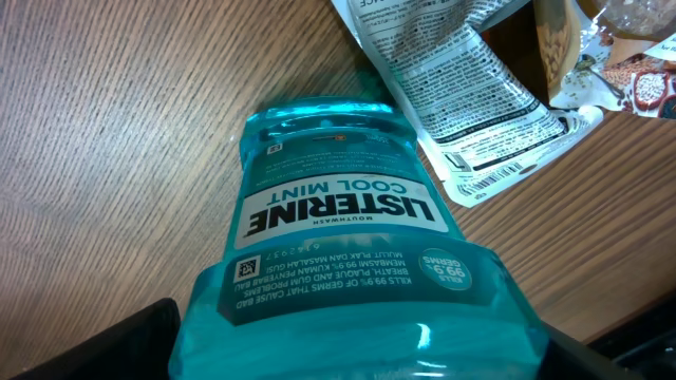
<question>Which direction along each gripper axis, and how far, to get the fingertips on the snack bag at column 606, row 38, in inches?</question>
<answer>right by 4.0 in, up by 2.7 in, forward by 2.7 in</answer>
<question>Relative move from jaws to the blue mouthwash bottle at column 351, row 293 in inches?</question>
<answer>right by 0.1 in, up by 1.1 in, back by 0.9 in</answer>
